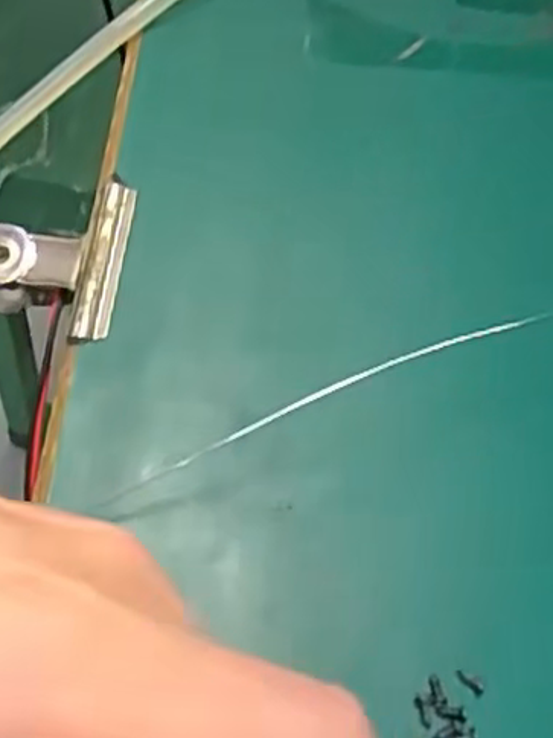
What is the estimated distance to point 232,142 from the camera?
1.150 feet

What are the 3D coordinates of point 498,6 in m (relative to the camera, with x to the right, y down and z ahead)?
(0.070, -0.116, 0.341)

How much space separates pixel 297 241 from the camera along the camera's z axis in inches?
14.25

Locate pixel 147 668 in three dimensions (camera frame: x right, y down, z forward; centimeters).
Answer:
(-1.9, 4.4, 15.2)

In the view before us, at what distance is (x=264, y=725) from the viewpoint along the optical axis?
15.3cm

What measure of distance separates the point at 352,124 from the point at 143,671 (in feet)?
0.733

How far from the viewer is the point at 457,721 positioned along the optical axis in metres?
0.235

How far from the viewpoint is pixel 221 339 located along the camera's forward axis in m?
0.380

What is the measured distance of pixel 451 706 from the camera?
0.236 meters

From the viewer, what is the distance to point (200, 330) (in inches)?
15.09

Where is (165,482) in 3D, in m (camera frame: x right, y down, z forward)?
(-0.028, 0.028, 0.256)

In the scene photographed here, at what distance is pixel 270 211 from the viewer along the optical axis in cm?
36.4

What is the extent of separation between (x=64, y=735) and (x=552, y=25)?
27.7 centimetres

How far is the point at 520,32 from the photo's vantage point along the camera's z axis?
0.336 m
